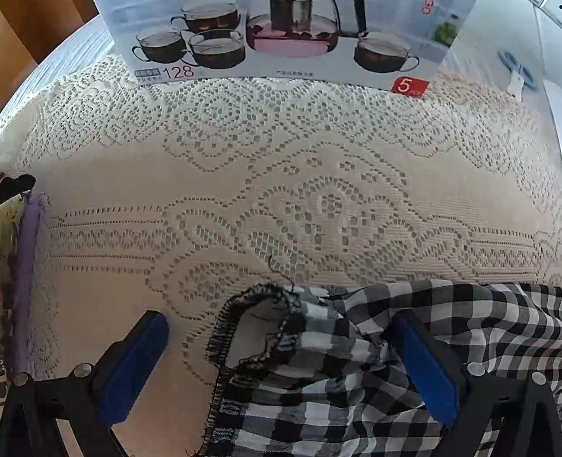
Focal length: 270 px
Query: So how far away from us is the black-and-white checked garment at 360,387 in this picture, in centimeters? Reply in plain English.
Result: Measured from the camera, the black-and-white checked garment at 360,387 is 9.2 centimetres away.
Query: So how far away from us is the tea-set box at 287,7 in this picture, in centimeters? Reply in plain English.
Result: Measured from the camera, the tea-set box at 287,7 is 9.3 centimetres away.
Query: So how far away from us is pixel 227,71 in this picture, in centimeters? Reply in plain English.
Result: Measured from the camera, pixel 227,71 is 13.3 centimetres away.
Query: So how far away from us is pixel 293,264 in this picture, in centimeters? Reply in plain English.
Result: Measured from the camera, pixel 293,264 is 10.7 centimetres away.
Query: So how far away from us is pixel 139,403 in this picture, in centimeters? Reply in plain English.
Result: Measured from the camera, pixel 139,403 is 8.5 centimetres away.
